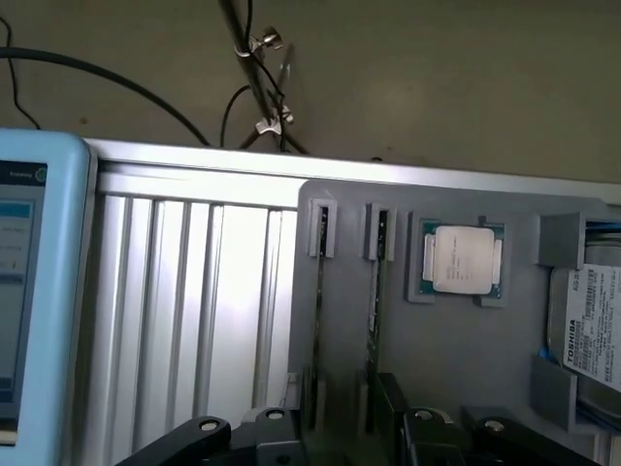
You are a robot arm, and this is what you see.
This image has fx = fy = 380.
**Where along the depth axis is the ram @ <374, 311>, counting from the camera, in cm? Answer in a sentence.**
The estimated depth of the ram @ <374, 311> from the camera is 24.1 cm.

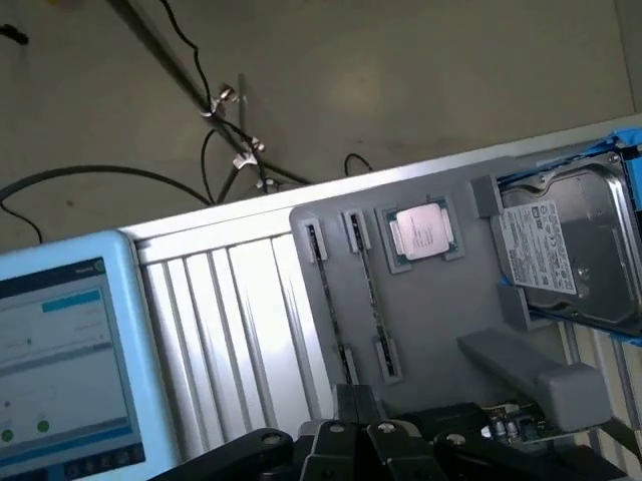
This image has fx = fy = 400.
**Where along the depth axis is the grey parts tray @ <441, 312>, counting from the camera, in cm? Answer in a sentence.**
The estimated depth of the grey parts tray @ <441, 312> from the camera is 34.0 cm.

